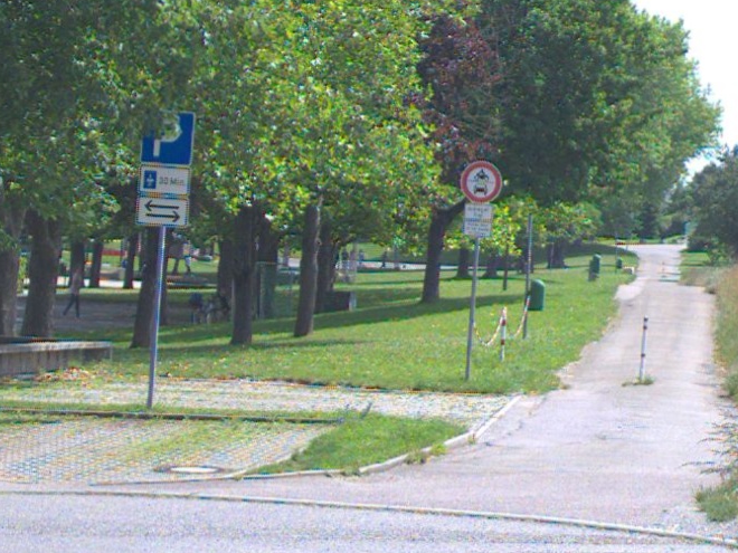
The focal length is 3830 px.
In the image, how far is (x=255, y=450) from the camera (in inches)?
1535

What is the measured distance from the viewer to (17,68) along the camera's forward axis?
3895 cm

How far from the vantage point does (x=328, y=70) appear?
59507mm

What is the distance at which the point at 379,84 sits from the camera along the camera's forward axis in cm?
6208

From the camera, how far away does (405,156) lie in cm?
6267
